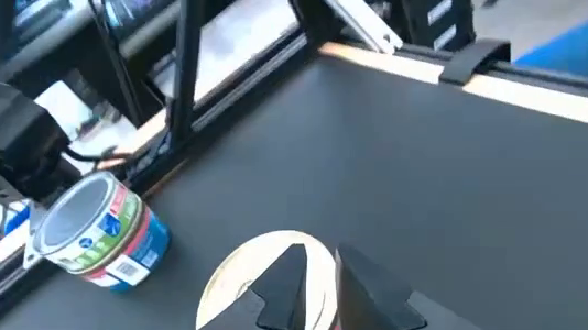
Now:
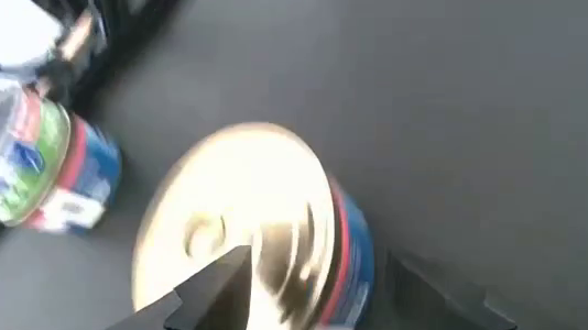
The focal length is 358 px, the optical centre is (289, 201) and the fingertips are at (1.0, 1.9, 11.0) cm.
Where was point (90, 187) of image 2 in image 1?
[142, 256]
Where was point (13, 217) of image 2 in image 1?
[82, 267]
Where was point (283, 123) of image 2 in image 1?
[306, 233]
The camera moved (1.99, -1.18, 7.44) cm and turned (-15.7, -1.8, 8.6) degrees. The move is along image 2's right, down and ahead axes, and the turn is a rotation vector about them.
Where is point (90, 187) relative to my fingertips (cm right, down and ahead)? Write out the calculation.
Same point in image 1: (142, 256)
Lens distortion: small
Without the rotation = (142, 256) rotated by (15.7, 1.8, -8.6) degrees = (159, 178)
Disparity in x = 159 - 90 = 69 px
Pixels from centre = 159 - 289 = -130 px
Depth = (focal length × move right - pixels from centre × move ahead) / disparity = (358 × 1.99 - (-130) × 7.44) / 69 = (712.42 - (-967.2)) / 69 = 1679.62 / 69 = 24.3 cm
Right of the camera = (x - centre x) × depth / focal length = (90 - 289) × 24.3 / 358 = -13.5 cm
Down from the camera = (y - centre y) × depth / focal length = (187 - 201) × 24.3 / 358 = -1.0 cm
Offset = (right, down, depth) - fingertips = (-13.5, -1.0, 24.3) - (1.0, 1.9, 11.0) = (-14.5, -2.9, 13.3) cm
Would closing now pinch that exact spot? no
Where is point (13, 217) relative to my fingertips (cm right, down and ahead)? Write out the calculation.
Same point in image 1: (82, 267)
Lens distortion: small
Without the rotation = (82, 267) rotated by (15.7, 1.8, -8.6) degrees = (106, 196)
Disparity in x = 106 - 13 = 93 px
Pixels from centre = 106 - 289 = -183 px
Depth = (focal length × move right - pixels from centre × move ahead) / disparity = (358 × 1.99 - (-183) × 7.44) / 93 = (712.42 - (-1361.52)) / 93 = 2073.94 / 93 = 22.3 cm
Right of the camera ≈ -17.4 cm
Down from the camera ≈ 1.0 cm
Offset = (right, down, depth) - fingertips = (-17.4, 1.0, 22.3) - (1.0, 1.9, 11.0) = (-18.4, -0.9, 11.3) cm
Would closing now pinch that exact spot? no
